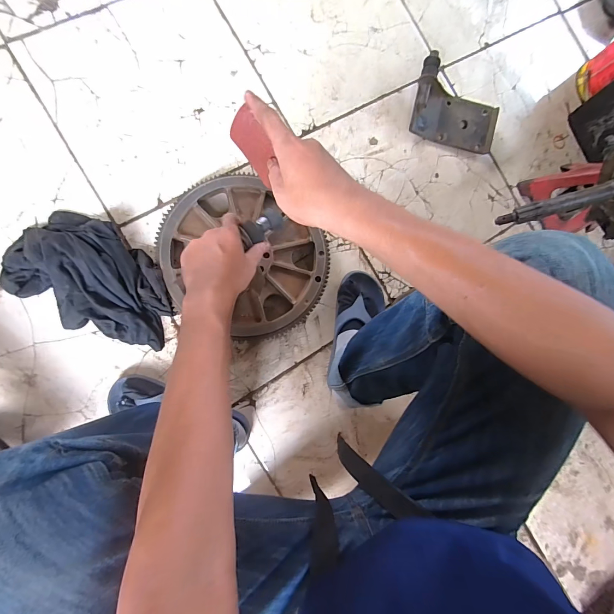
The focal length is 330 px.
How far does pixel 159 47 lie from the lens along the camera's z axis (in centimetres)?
65.3

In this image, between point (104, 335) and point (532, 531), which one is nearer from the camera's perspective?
point (104, 335)

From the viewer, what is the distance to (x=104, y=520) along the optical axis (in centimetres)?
21.8

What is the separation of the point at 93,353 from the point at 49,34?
61.3 centimetres

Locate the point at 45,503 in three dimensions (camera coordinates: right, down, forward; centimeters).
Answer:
(-16.1, 12.1, 20.2)

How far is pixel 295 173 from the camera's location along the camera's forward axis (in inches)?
11.18

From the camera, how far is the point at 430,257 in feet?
0.80

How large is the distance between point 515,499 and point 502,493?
0.56 inches

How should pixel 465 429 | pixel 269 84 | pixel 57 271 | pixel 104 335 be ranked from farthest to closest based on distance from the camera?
pixel 269 84
pixel 104 335
pixel 57 271
pixel 465 429

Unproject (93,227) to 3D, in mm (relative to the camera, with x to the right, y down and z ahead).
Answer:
(-367, -137, 564)

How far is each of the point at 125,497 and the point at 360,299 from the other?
496 mm

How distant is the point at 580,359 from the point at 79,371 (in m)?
0.71

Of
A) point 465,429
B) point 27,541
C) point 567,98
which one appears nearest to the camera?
point 27,541

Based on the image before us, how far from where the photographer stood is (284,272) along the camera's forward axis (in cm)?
63.1

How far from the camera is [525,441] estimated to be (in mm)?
296

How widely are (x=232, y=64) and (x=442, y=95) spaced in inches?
18.07

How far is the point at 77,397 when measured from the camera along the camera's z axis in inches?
23.28

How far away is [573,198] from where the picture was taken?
1.638 ft

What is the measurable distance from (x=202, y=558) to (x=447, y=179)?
0.81 meters

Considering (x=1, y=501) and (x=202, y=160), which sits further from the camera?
(x=202, y=160)

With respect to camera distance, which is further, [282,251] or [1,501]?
[282,251]

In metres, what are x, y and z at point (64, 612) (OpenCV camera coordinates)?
(-0.137, 0.172, 0.185)

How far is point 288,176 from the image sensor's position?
287 millimetres
